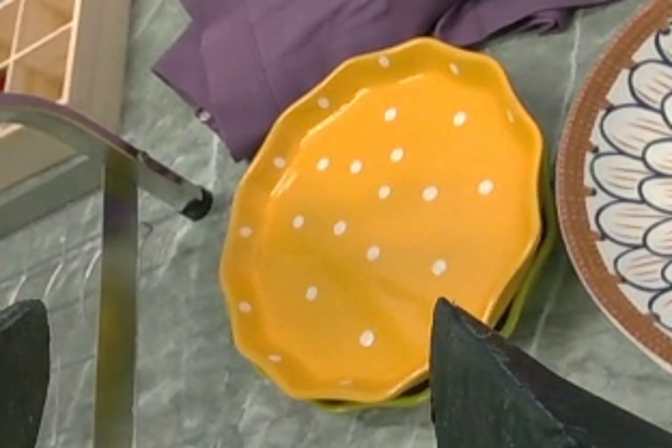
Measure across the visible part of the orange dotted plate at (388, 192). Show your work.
Actual span ≈ 19.1 cm
Edges: (238, 344), (520, 104)
Span in the image = √((520 - 238)² + (344 - 104)²) = 370 px
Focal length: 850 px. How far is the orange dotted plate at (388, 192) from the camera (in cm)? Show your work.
Depth = focal length × actual span / span in the image = 850 × 19.1 / 370 = 43.9 cm
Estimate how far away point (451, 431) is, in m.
0.129
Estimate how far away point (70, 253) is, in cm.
63.9
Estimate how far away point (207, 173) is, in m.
0.580
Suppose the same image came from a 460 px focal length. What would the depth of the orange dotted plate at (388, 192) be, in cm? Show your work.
Depth = focal length × actual span / span in the image = 460 × 19.1 / 370 = 23.7 cm
